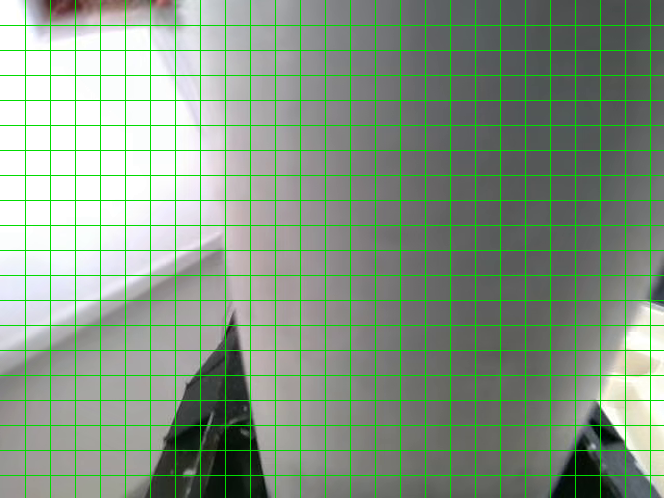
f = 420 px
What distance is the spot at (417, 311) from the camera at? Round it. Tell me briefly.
2 in or so.
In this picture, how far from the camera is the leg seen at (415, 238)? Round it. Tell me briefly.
About 2 in.
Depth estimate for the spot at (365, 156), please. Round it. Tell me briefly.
Close to 2 in.
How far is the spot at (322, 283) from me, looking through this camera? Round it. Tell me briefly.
It's about 2 in away.
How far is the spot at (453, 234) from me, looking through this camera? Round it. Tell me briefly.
It's 2 in away.
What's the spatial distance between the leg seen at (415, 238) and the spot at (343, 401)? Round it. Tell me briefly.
My estimate is 1 in.
